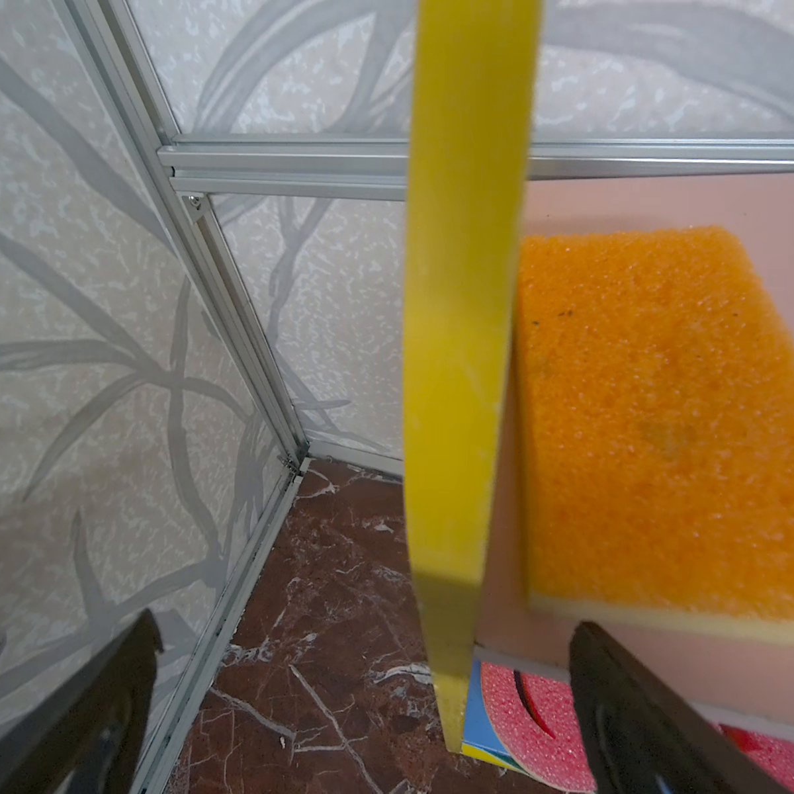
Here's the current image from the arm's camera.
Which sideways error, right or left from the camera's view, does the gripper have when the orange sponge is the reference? left
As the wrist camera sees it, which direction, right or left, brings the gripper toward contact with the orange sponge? right
